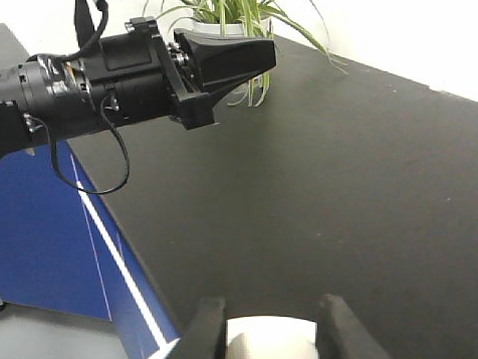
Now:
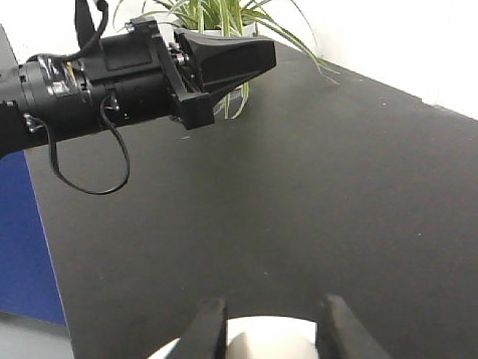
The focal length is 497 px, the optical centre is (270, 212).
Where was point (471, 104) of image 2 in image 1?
[474, 89]
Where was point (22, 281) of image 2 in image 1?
[38, 272]
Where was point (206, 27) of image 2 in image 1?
[227, 21]
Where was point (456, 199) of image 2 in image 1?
[473, 172]
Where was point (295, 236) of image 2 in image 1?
[336, 205]
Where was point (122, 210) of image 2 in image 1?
[172, 187]
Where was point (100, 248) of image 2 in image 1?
[162, 219]
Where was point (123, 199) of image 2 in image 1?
[170, 178]
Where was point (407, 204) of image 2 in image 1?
[430, 177]
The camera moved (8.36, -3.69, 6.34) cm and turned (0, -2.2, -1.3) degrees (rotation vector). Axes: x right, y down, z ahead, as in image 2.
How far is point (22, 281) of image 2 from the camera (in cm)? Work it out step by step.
Match in image 1: (38, 272)
Lens distortion: small
Corrected for the turn = (38, 272) rotated by (0, 2.2, 1.3) degrees = (60, 266)
Disparity in x = 60 - 22 = 38 px
Pixels from centre = 60 - 270 = -210 px
Depth = (focal length * move right - pixels from centre * move ahead) / disparity = (497 * 8.36 - (-210) * 6.34) / 38 = (4154.92 - (-1331.4)) / 38 = 5486.32 / 38 = 144.4 cm
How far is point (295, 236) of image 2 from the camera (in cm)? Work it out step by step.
Match in image 1: (336, 205)
Lens distortion: small
Corrected for the turn = (336, 205) rotated by (0, 2.2, 1.3) degrees = (356, 207)
Disparity in x = 356 - 295 = 61 px
Pixels from centre = 356 - 270 = 86 px
Depth = (focal length * move right - pixels from centre * move ahead) / disparity = (497 * 8.36 - 86 * 6.34) / 61 = (4154.92 - 545.24) / 61 = 3609.68 / 61 = 59.2 cm
